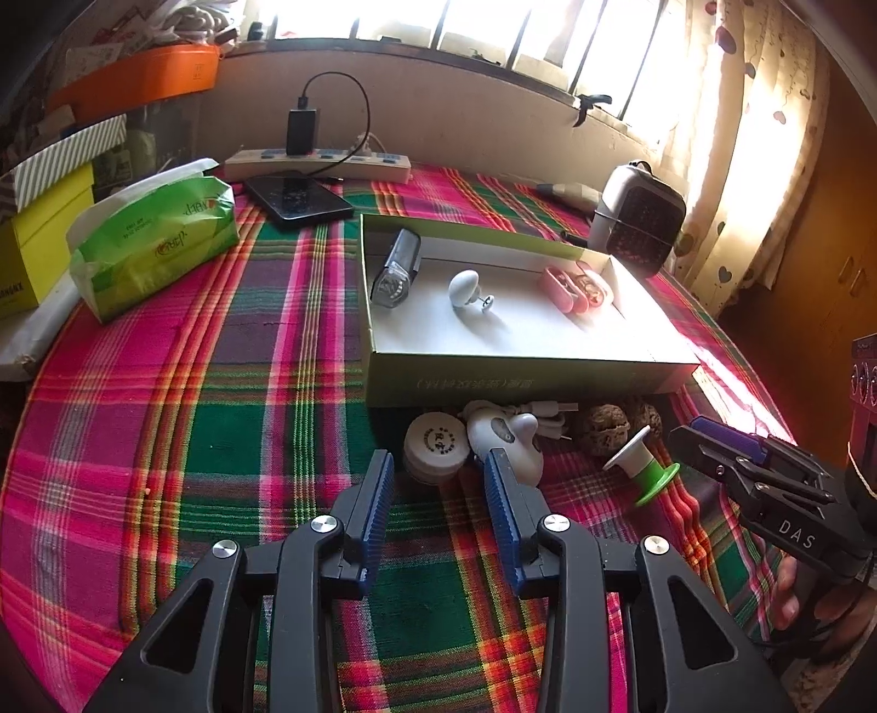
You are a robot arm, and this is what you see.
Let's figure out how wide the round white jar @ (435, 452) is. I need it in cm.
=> Best guess: 2.7 cm.
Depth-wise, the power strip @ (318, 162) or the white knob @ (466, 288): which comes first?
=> Closer: the white knob
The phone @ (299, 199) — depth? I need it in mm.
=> That's 280 mm.
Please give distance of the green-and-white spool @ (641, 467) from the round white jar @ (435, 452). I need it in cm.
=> Roughly 10.4 cm in a straight line.
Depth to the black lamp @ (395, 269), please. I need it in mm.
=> It's 191 mm away.
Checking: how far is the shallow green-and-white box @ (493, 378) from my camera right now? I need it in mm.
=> The camera is 155 mm from the shallow green-and-white box @ (493, 378).
